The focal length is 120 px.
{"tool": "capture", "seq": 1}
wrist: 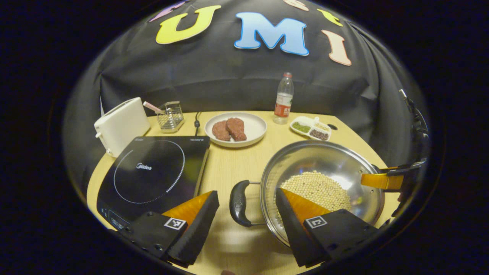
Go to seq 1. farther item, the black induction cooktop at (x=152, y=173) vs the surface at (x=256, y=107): The surface at (x=256, y=107).
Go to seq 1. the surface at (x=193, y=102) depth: 0.536 m.
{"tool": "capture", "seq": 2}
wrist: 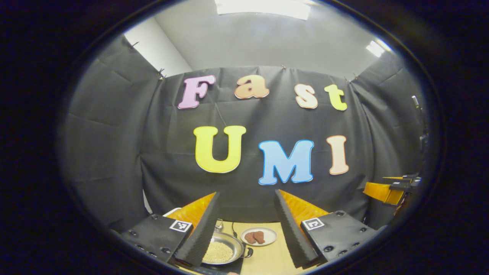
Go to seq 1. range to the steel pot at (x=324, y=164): 0.236 m.
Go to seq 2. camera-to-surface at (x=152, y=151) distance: 0.737 m.
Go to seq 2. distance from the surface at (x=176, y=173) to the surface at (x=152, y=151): 0.290 m.
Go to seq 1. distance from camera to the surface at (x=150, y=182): 0.164 m.
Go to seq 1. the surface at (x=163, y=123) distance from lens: 0.401 m.
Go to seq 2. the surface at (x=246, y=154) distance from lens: 0.691 m.
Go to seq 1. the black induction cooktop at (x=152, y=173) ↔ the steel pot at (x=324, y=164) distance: 0.376 m.
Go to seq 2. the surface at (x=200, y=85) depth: 0.866 m.
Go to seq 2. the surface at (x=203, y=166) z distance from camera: 0.706 m.
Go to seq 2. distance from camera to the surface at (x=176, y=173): 0.708 m.
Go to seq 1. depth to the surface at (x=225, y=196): 0.211 m.
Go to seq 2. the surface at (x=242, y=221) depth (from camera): 0.646 m.
